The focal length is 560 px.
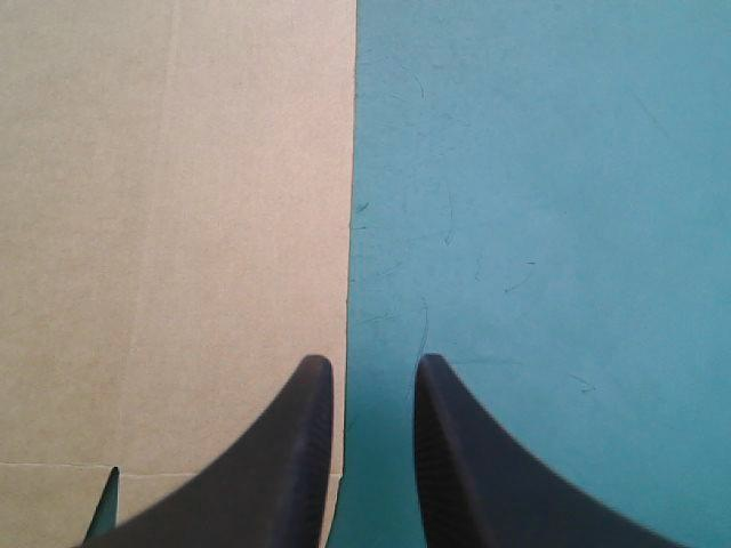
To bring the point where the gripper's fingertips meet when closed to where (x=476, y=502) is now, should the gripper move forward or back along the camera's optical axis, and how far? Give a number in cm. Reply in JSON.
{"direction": "back", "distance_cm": 5.4}

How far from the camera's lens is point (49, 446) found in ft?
0.850

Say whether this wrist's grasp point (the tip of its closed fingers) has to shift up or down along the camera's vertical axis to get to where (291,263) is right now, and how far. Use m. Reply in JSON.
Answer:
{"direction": "up", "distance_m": 0.024}

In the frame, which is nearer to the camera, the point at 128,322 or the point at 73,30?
the point at 128,322

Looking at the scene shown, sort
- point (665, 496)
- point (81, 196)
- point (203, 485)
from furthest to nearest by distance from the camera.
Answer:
point (81, 196) > point (665, 496) > point (203, 485)

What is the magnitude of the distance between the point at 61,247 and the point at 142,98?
87mm

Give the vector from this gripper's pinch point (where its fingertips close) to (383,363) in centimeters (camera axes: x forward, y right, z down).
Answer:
(14.7, 0.8, 2.3)

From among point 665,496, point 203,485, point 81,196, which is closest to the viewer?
point 203,485

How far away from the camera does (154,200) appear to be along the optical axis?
0.944 ft

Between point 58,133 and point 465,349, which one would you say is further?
point 58,133

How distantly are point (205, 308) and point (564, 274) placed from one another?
177 millimetres

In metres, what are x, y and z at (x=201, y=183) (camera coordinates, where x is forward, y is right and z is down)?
(0.290, -0.084, -0.033)

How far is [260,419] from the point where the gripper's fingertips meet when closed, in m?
0.036

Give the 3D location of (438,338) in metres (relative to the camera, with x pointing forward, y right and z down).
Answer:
(0.272, 0.035, 0.044)

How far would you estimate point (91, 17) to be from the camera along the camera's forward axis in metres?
0.313

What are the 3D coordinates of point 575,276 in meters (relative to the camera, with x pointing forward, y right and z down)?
(0.279, 0.104, 0.014)

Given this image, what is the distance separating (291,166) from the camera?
0.960 feet

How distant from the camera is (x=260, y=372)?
0.268 meters

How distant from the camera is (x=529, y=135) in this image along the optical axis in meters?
0.297

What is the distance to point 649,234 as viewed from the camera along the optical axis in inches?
11.21

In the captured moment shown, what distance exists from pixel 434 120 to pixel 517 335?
11.9cm

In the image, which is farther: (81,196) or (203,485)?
(81,196)

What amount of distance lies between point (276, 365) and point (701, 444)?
7.85 inches

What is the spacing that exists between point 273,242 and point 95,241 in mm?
88

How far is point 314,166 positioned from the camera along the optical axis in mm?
293

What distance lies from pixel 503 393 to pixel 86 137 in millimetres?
246

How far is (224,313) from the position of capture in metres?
0.274
